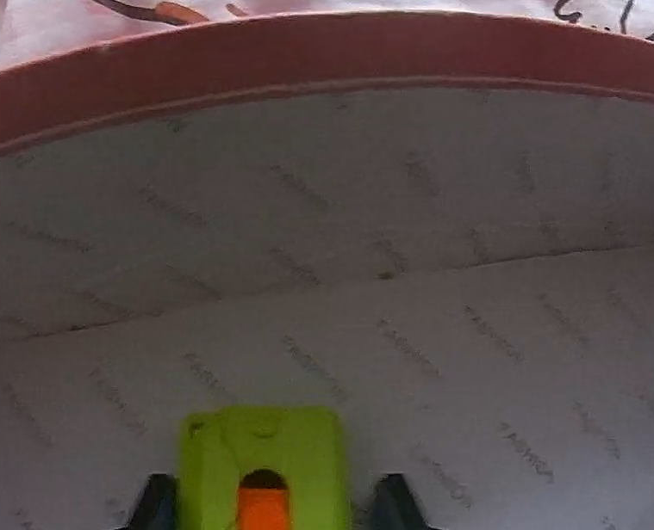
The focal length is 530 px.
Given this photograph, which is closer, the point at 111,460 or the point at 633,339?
the point at 111,460

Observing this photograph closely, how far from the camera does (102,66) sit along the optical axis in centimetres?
6.5

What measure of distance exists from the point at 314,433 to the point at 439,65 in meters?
0.080

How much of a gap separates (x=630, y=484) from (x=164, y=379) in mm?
142

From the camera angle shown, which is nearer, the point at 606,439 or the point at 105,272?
the point at 105,272

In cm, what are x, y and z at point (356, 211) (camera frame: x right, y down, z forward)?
(0.7, -1.2, 12.0)

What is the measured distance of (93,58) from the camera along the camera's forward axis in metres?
0.063

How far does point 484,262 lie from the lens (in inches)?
6.24

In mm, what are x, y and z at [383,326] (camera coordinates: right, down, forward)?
(16, 17, 145)

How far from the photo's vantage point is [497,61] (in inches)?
3.23

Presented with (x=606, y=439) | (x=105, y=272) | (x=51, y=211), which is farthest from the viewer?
(x=606, y=439)

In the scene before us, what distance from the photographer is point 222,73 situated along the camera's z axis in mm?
73

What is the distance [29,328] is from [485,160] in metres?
0.122

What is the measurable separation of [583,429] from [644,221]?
0.238ft

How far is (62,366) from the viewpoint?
0.129 m

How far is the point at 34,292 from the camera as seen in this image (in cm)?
11.3

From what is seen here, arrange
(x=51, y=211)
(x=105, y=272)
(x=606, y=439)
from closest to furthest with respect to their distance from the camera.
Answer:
1. (x=51, y=211)
2. (x=105, y=272)
3. (x=606, y=439)

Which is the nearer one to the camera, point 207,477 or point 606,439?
point 207,477

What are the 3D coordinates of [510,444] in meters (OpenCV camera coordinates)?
(0.052, 0.048, 0.134)

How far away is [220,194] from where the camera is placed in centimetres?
10.1

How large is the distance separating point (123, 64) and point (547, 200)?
0.357 ft

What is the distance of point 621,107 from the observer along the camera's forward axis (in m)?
0.098

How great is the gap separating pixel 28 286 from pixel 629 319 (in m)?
0.179
